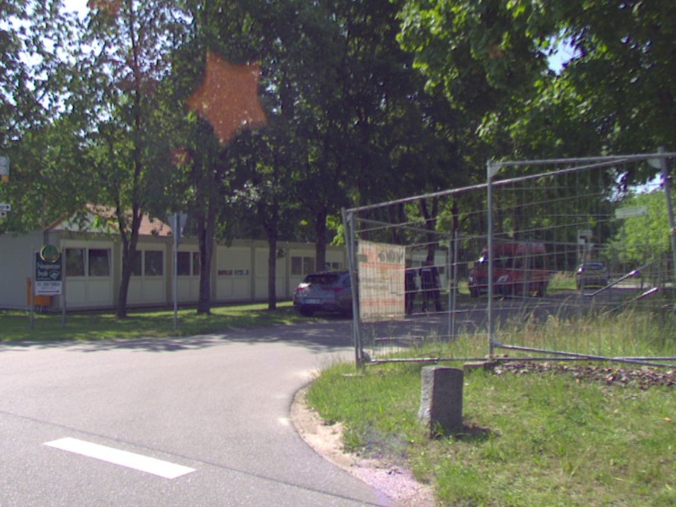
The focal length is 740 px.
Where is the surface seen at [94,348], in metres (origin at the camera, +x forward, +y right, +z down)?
(12.80, -4.34, 1.67)

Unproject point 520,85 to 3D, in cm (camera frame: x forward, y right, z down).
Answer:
(1479, 338, -308)

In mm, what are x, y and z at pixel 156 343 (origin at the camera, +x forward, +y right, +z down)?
(14149, -3534, 1720)

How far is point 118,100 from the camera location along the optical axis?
23278 millimetres

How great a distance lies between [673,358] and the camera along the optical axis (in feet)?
23.2

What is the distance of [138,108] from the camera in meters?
19.8

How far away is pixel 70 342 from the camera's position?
14147mm

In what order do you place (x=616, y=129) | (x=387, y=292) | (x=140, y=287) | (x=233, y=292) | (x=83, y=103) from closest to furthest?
1. (x=387, y=292)
2. (x=616, y=129)
3. (x=83, y=103)
4. (x=140, y=287)
5. (x=233, y=292)

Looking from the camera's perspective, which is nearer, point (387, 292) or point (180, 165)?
point (387, 292)

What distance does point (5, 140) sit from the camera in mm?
23459

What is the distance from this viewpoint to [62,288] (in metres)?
16.7

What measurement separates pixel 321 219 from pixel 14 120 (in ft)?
40.0

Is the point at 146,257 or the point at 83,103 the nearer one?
the point at 83,103

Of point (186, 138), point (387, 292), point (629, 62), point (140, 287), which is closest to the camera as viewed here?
point (387, 292)

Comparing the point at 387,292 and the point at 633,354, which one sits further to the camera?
the point at 387,292

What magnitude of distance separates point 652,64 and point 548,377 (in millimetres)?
7136

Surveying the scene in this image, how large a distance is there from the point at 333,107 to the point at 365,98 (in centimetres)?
608

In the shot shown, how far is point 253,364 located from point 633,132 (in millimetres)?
6840

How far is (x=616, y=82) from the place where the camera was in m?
11.3

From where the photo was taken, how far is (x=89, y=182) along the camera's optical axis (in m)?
19.1

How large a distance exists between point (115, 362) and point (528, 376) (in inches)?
237

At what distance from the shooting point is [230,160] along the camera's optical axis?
24.7 metres

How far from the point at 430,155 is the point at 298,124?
15.1 feet
